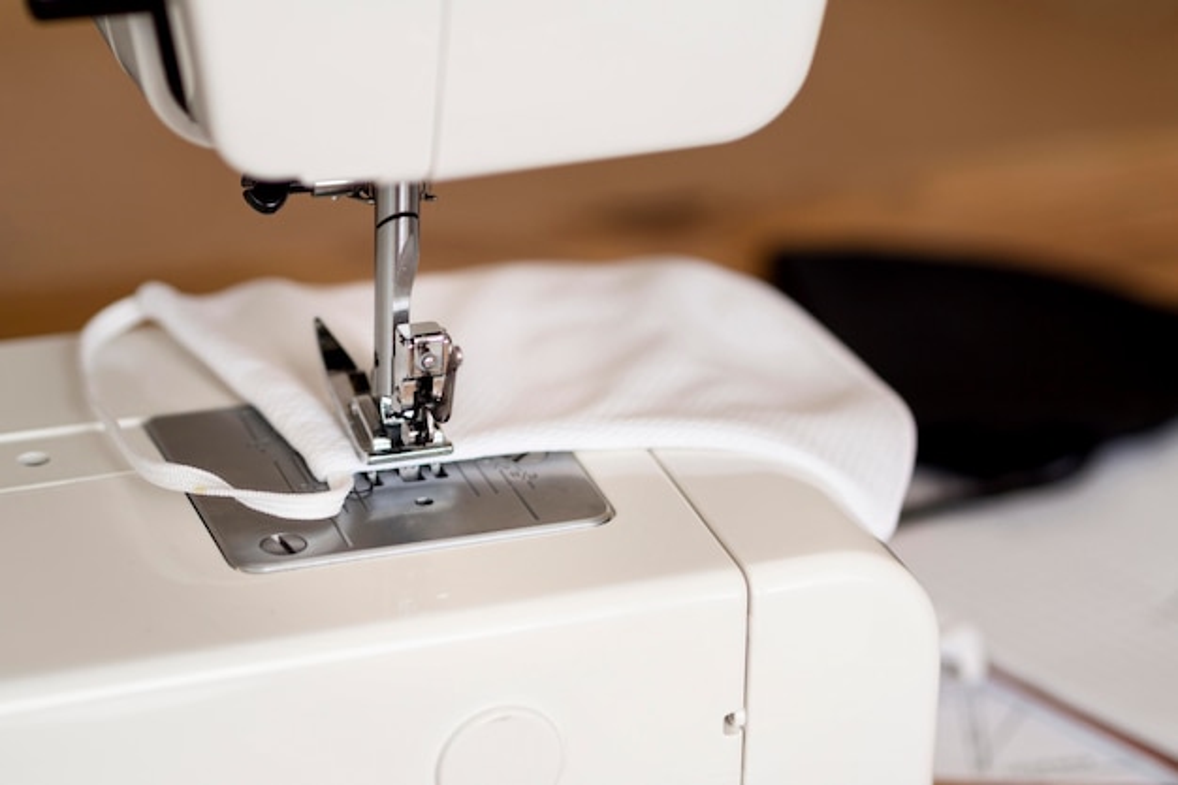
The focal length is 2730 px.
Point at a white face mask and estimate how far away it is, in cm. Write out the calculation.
Pixel: (550, 373)
Endpoints: (81, 351), (894, 396)
Size in pixels = sqrt((894 - 81)^2 + (396 - 351)^2) = 814 px
Real size: about 17.5 cm
Depth = focal length * real size / size in pixels = 2730 * 17.5 / 814 = 58.7 cm
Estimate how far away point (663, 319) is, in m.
0.61
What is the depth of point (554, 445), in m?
0.54
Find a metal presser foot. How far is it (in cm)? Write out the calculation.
Pixel: (399, 352)
Endpoints: (392, 465), (396, 187)
Size in pixels = sqrt((396 - 392)^2 + (465 - 187)^2) = 278 px
Real size: about 5.4 cm
Depth = focal length * real size / size in pixels = 2730 * 5.4 / 278 = 53.0 cm
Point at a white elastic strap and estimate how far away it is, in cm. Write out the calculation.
Pixel: (181, 471)
Endpoints: (81, 351), (318, 518)
Size in pixels = sqrt((318 - 81)^2 + (518 - 351)^2) = 290 px
Real size: about 5.6 cm
Depth = focal length * real size / size in pixels = 2730 * 5.6 / 290 = 52.7 cm
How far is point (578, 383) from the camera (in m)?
0.57
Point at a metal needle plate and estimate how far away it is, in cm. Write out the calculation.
Pixel: (373, 497)
Endpoints: (162, 452), (610, 512)
Size in pixels = sqrt((610 - 162)^2 + (512 - 452)^2) = 452 px
Real size: about 8.8 cm
Depth = focal length * real size / size in pixels = 2730 * 8.8 / 452 = 53.2 cm
